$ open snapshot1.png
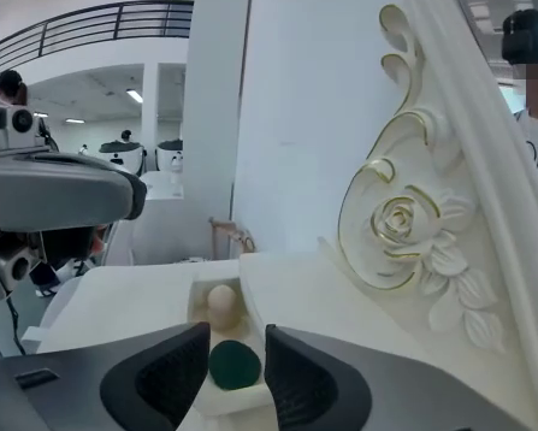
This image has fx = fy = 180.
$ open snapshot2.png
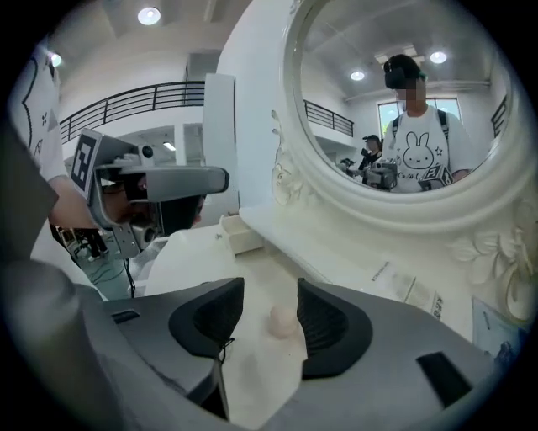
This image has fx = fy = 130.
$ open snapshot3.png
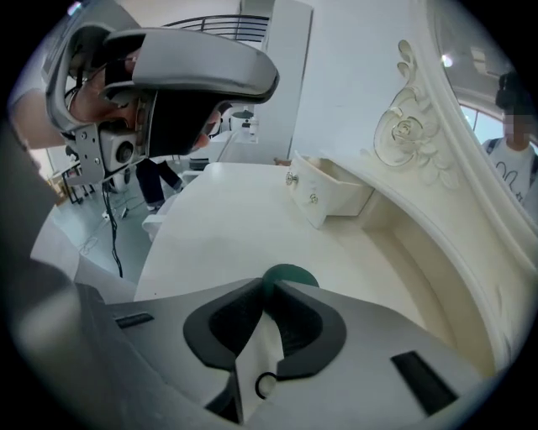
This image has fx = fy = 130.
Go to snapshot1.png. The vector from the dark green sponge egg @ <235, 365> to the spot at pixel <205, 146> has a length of eight hundred twenty-eight millimetres.
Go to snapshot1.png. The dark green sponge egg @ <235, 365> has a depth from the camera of one hundred forty-nine millimetres.
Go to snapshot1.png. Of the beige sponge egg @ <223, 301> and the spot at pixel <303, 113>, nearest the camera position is the beige sponge egg @ <223, 301>.
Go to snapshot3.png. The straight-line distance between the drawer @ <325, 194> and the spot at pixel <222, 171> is two hundred sixty-nine millimetres.
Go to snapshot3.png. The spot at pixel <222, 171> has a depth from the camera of three hundred sixteen millimetres.
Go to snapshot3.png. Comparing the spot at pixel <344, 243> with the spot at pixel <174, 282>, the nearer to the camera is the spot at pixel <174, 282>.
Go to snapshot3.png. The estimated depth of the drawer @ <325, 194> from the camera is one hundred fifty-nine millimetres.
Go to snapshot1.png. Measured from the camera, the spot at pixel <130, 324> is one hundred seventy-eight millimetres away.
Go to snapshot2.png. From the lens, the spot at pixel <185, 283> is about two hundred twenty-two millimetres away.
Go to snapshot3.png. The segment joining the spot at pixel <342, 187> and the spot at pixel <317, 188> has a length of thirty-five millimetres.
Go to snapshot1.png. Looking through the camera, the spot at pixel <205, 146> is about seven hundred seventy-six millimetres away.
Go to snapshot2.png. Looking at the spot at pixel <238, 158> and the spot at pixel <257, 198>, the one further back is the spot at pixel <238, 158>.
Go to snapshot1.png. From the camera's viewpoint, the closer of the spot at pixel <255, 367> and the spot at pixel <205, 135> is the spot at pixel <255, 367>.
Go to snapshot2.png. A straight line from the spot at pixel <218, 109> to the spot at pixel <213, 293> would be one thousand two hundred forty-five millimetres long.
